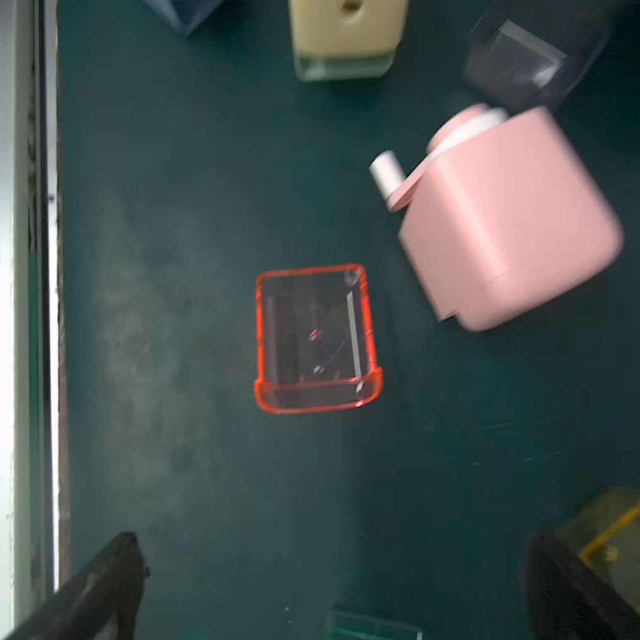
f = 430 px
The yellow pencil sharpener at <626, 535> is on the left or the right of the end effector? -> Right!
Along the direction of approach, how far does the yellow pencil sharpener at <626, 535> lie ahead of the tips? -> The yellow pencil sharpener at <626, 535>: 8.2 cm.
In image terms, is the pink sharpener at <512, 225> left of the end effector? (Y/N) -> N.
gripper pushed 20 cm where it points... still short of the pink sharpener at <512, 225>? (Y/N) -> N.
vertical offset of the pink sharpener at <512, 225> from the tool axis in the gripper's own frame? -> The TCP, moving up or down in gripper coordinates to center on the pink sharpener at <512, 225>, needs to go 4.3 cm up.
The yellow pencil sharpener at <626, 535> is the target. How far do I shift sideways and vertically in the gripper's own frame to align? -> You'd move 14.9 cm to the right and 9.8 cm down.
